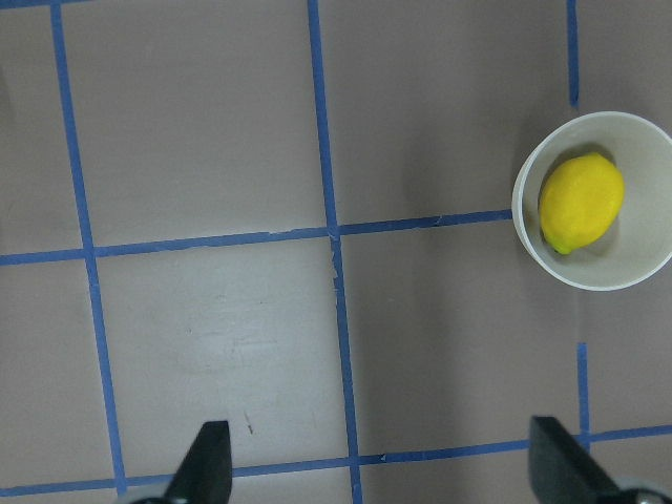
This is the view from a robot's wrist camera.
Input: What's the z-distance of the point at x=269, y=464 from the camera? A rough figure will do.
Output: 50cm
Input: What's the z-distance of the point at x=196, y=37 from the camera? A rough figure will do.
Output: 46cm
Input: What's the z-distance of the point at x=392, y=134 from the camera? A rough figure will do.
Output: 47cm
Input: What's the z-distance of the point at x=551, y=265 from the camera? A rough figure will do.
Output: 45cm
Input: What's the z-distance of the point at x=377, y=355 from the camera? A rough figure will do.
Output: 49cm
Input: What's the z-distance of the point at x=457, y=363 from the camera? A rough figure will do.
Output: 50cm
